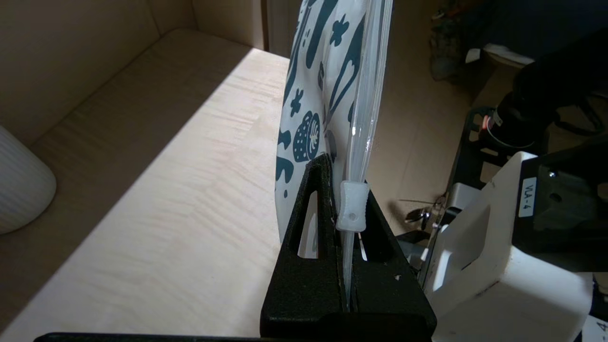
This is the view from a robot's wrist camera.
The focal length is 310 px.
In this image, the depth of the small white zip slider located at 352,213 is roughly 9.1 centimetres.
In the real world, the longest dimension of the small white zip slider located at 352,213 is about 1.5 centimetres.
